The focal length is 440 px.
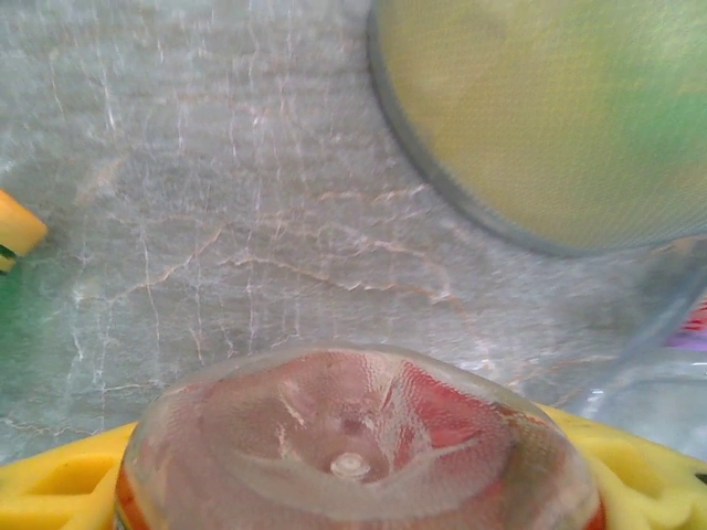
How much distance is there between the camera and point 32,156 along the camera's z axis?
17.1 cm

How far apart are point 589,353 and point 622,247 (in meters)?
0.056

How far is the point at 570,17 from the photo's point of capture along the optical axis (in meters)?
0.113

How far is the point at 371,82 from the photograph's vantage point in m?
0.218

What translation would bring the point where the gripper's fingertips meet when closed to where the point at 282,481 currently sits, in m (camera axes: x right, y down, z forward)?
(-0.011, -0.004, -0.031)

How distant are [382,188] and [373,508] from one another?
16.5cm

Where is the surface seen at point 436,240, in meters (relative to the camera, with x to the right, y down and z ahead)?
(0.043, -0.012, 0.209)

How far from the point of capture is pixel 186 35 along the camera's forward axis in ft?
0.650

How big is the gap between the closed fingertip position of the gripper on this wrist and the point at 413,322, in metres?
0.107

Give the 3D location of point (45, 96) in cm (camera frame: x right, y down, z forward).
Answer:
(-12.5, -7.0, 17.7)

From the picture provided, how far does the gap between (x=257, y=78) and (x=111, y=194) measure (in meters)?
0.084

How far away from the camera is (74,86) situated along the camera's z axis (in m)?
0.181

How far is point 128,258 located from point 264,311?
5.8cm

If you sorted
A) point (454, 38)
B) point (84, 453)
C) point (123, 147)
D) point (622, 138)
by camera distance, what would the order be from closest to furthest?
point (84, 453) < point (622, 138) < point (454, 38) < point (123, 147)

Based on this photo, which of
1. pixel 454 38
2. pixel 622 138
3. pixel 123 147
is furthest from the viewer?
pixel 123 147

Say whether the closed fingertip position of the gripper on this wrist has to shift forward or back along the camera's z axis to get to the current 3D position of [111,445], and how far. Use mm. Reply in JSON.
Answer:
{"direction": "back", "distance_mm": 20}

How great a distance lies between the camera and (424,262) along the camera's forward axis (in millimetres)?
205

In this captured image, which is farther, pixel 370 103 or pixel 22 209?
pixel 370 103

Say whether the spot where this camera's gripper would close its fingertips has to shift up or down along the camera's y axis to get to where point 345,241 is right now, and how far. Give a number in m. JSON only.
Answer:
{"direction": "up", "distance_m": 0.046}

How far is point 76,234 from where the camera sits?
170 millimetres

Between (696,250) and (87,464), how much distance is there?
30.6 cm

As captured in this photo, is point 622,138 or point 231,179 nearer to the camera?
point 622,138

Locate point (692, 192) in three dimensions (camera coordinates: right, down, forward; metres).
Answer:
(0.112, -0.024, 0.140)

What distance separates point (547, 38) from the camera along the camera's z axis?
12.1 centimetres

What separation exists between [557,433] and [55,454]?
0.084 m

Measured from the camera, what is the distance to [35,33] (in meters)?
0.182
